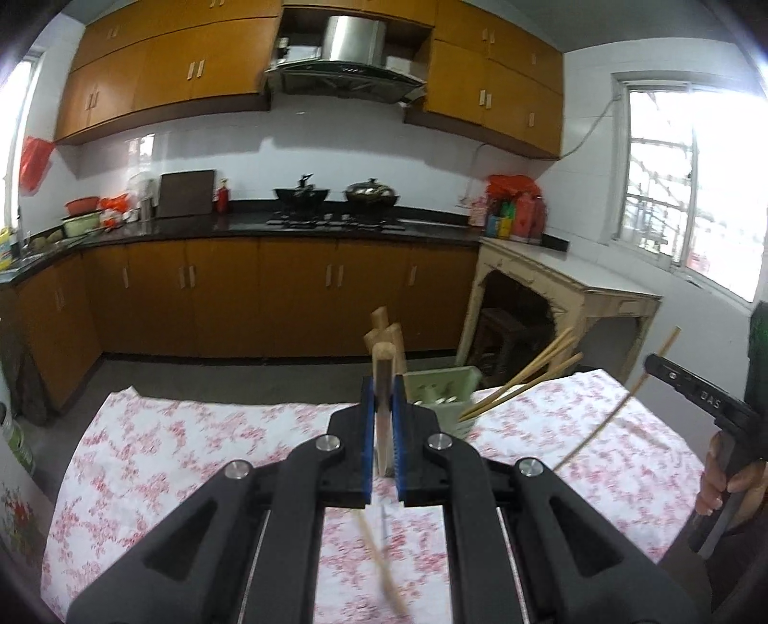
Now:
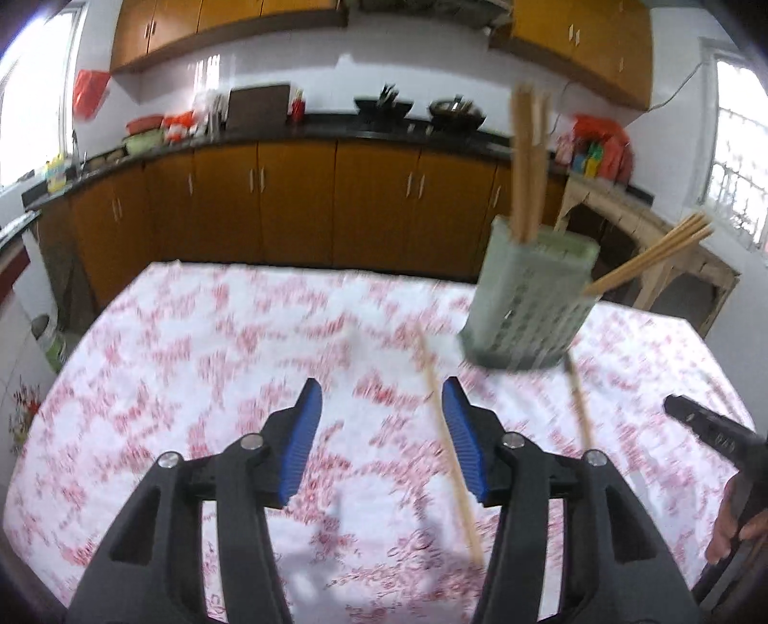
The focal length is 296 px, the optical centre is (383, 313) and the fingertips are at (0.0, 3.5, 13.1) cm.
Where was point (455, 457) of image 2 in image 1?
[376, 546]
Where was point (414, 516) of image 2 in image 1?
[353, 588]
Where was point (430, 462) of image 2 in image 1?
[358, 552]
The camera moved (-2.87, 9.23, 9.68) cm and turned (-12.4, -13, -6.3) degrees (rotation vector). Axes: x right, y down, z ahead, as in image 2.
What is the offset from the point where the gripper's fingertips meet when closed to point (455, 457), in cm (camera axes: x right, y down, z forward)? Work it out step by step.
Match in image 1: (376, 546)
Lens distortion: too large to triangulate
Depth by eye ≈ 21.8 cm
Right of the camera ≈ 6.0 cm
Down from the camera ≈ 11.9 cm
Offset = (right, down, depth) - fingertips = (6.0, 11.9, 21.8) - (0.0, 3.5, 13.1) = (6.0, 8.4, 8.7) cm
Would the fingertips close on that exact spot? no
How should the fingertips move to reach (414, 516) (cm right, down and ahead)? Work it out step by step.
Match in image 1: (353, 588)
Lens distortion: too large to triangulate
Depth by eye ≈ 17.6 cm
Right of the camera ≈ 2.2 cm
Down from the camera ≈ 14.7 cm
Offset = (right, down, depth) - fingertips = (2.2, 14.7, 17.6) - (0.0, 3.5, 13.1) = (2.2, 11.2, 4.5) cm
Would the fingertips close on that exact spot? no
